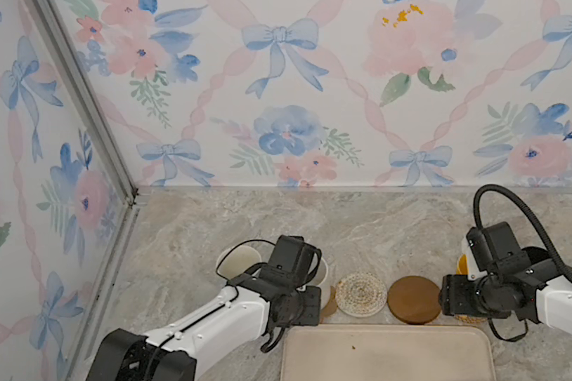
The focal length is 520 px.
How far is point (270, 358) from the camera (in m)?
0.957
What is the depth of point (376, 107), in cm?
110.0
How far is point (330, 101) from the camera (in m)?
1.088
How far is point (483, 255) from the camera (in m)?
0.755
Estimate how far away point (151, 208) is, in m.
1.201
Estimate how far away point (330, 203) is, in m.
1.211
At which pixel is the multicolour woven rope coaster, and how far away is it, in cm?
(359, 296), 103.7 cm
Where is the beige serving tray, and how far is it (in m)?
(426, 370), 0.959 m
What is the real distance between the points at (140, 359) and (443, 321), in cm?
63.6
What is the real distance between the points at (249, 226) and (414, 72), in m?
0.478
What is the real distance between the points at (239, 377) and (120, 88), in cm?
62.0
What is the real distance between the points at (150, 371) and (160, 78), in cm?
75.2
